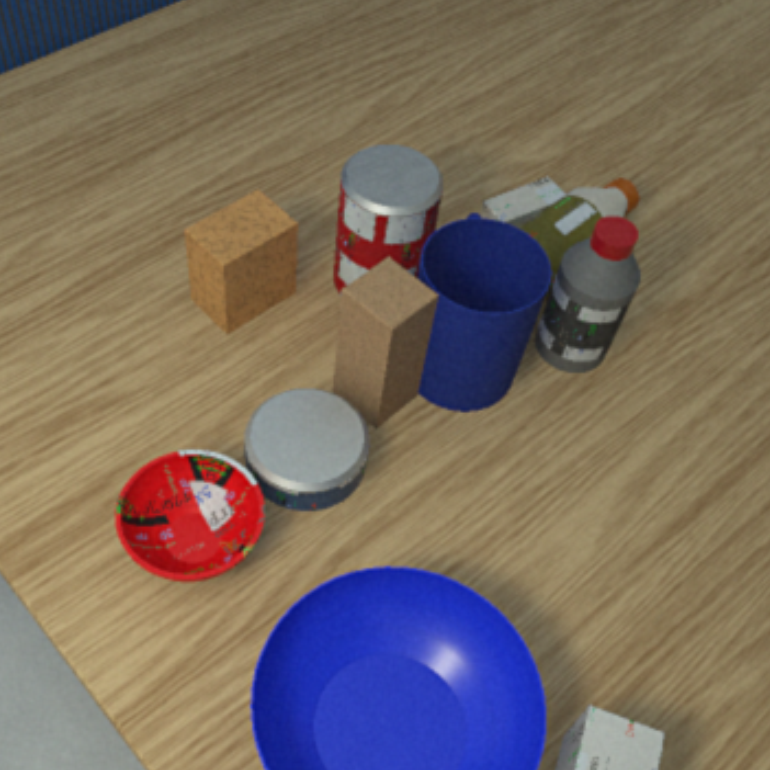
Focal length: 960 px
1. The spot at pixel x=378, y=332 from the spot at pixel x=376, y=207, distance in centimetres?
11
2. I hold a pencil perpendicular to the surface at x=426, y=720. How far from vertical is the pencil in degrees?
0
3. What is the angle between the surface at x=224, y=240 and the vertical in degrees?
90
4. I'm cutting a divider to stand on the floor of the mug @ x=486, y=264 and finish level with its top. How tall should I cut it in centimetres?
11
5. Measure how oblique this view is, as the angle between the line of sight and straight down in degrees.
38
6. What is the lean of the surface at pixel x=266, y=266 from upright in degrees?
0
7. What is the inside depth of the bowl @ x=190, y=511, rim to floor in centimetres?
3
